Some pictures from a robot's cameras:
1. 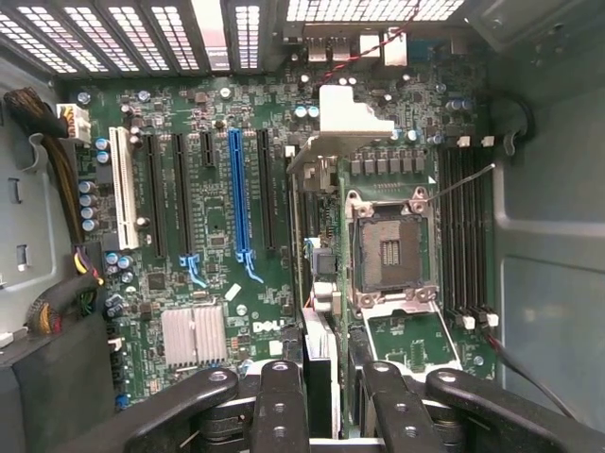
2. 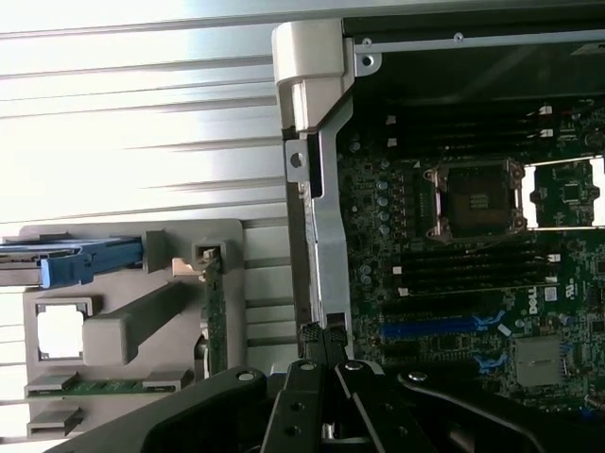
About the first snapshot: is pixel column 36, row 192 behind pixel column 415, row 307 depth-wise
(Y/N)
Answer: N
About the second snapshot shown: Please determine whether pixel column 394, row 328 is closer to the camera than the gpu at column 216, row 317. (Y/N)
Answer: N
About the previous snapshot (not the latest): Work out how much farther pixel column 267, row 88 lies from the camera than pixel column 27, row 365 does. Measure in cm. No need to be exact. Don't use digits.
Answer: Eleven centimetres
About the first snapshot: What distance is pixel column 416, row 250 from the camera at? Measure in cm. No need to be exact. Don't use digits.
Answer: Thirty centimetres
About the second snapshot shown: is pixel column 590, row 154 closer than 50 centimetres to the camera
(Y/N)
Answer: Y
